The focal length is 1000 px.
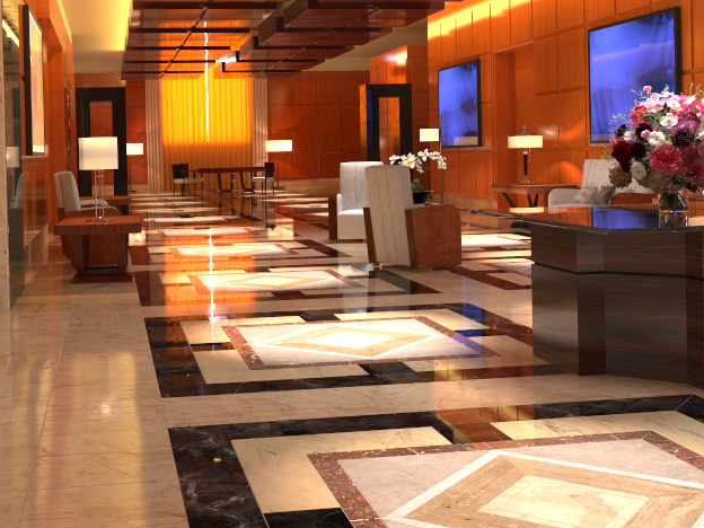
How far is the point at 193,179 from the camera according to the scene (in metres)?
26.5

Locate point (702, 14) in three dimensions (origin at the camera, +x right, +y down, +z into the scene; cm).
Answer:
(363, -260, 1053)

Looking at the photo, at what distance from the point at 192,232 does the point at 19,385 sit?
30.5 feet

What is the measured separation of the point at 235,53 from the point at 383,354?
18900 mm

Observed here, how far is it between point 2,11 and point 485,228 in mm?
8441

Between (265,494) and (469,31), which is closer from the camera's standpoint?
(265,494)

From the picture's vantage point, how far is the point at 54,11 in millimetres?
12284

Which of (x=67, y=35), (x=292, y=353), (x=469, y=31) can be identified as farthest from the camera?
(x=67, y=35)

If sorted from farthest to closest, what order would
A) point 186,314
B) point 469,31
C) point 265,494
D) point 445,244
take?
point 469,31 → point 445,244 → point 186,314 → point 265,494

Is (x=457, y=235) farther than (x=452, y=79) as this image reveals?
No

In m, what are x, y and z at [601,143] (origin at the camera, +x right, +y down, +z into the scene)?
(3.12, -1.52, 12.79)

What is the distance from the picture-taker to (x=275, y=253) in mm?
10991

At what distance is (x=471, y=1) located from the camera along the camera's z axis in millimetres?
16868

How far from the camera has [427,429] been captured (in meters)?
4.04

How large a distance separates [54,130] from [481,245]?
6830mm

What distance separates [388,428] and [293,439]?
0.40 metres

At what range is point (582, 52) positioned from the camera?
13.1 meters

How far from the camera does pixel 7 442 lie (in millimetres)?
3839

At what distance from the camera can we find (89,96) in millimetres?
19232

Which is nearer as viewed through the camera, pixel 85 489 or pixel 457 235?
pixel 85 489

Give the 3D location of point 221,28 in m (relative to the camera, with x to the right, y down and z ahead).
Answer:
(-2.31, -4.19, 17.43)

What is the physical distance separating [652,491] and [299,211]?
15622 millimetres

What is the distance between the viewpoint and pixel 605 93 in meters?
12.5
